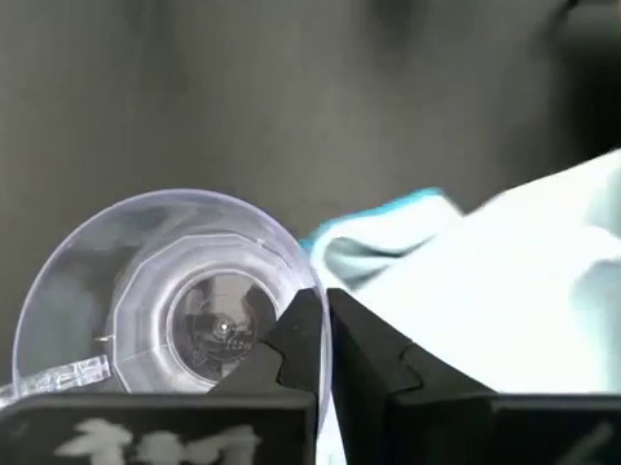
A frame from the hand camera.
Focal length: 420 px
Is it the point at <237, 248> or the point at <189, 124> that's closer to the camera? the point at <237, 248>
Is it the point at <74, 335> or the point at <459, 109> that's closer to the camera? the point at <74, 335>
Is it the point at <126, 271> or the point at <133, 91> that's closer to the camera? the point at <126, 271>
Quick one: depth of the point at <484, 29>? 0.275 meters
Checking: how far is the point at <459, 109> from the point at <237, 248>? 0.187 meters
